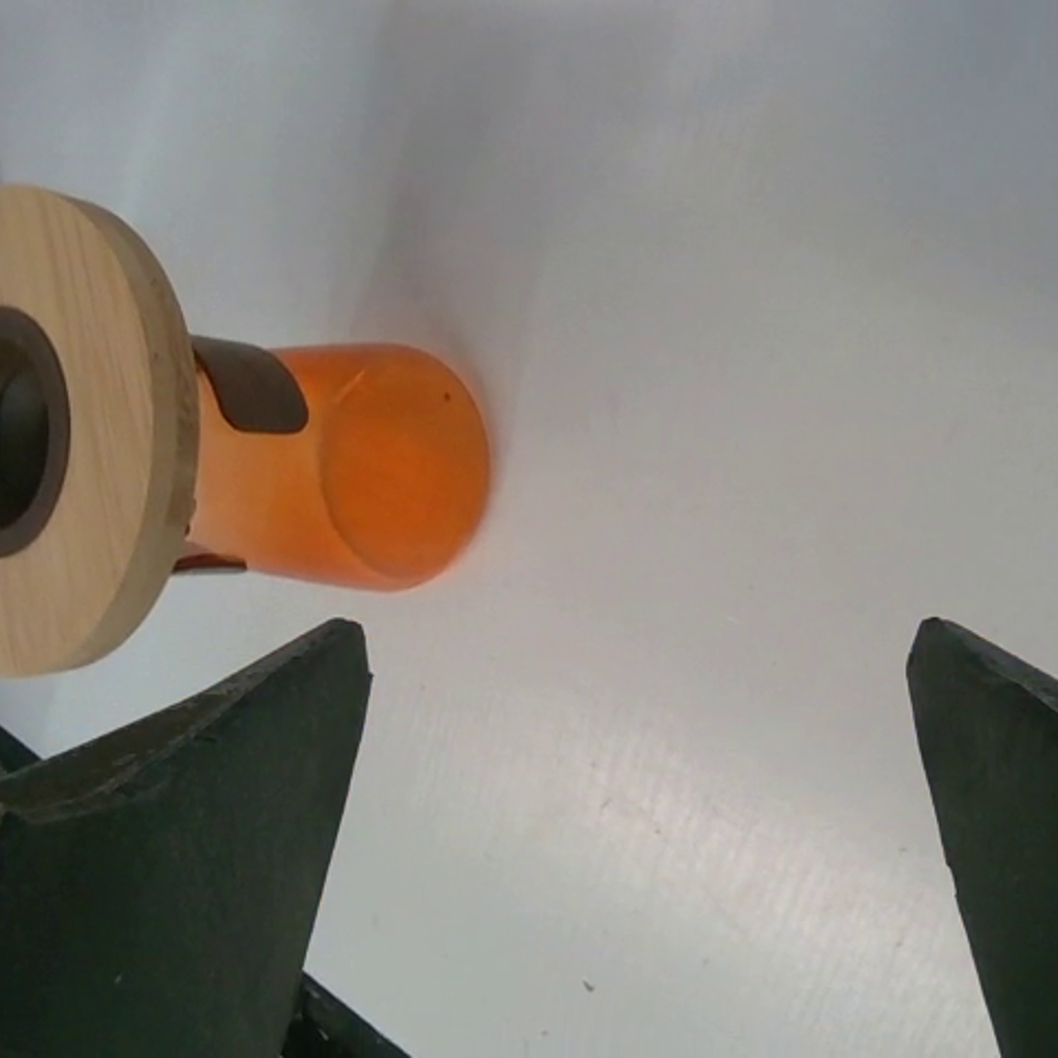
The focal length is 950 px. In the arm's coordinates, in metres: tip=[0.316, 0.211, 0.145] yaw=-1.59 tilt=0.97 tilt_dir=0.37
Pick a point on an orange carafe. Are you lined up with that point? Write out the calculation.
Orange carafe: at (340, 501)
Going straight down, the gripper lands at: (874, 580)
Error right in the image ≈ -0.140 m
Error up in the image ≈ 0.022 m
Image right, in the arm's axes = (cos(yaw), sin(yaw)) = (cos(-1.59), sin(-1.59)) = (-0.019, -1.000)
Image up, in the arm's axes = (-sin(yaw), cos(yaw)) = (1.000, -0.019)
Move = error right × image right + error up × image up = -0.140 × (-0.019, -1.000) + 0.022 × (1.000, -0.019) = (0.025, 0.140) m
New position = tip + move = (0.316, 0.211) + (0.025, 0.140) = (0.341, 0.351) m
Distance to move = √(0.025² + 0.140²) = 0.142 m
Lined up (within 0.02 m)? 0.142 ≥ 0.02, so no
